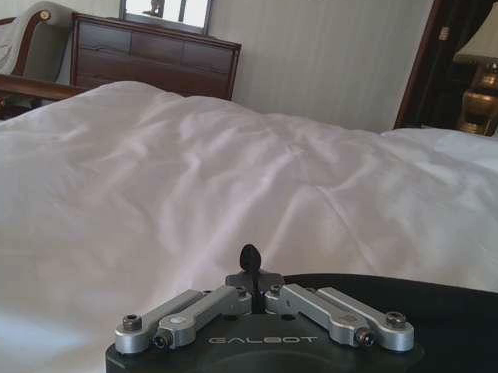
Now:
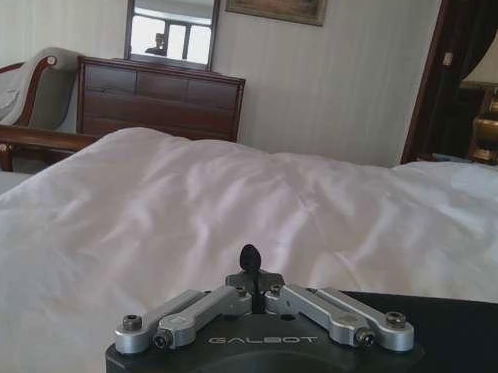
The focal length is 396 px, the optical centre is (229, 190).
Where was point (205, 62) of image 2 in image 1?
[201, 26]
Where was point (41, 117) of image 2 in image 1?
[34, 74]
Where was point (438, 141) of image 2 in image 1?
[429, 116]
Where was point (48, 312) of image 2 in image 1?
[55, 204]
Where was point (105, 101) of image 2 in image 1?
[99, 61]
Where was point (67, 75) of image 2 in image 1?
[61, 32]
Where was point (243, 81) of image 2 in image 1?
[239, 46]
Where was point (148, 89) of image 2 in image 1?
[143, 50]
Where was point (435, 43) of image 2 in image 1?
[433, 17]
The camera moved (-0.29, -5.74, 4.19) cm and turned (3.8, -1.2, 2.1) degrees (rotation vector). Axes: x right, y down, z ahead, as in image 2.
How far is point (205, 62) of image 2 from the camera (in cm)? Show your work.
Match in image 1: (201, 26)
Lens distortion: small
With the camera's turn undone = (201, 26) rotated by (-3.8, 1.2, -2.1) degrees = (205, 57)
Parallax in y = 57 − 62 = -5 px, too small to triangulate
Estimated depth ≈ 318.7 cm
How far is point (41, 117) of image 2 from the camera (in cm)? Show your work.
Match in image 1: (34, 74)
Lens distortion: small
With the camera's turn undone = (34, 74) rotated by (-3.8, 1.2, -2.1) degrees = (44, 110)
Parallax in y = 110 − 117 = -7 px, too small to triangulate
Estimated depth ≈ 265.7 cm
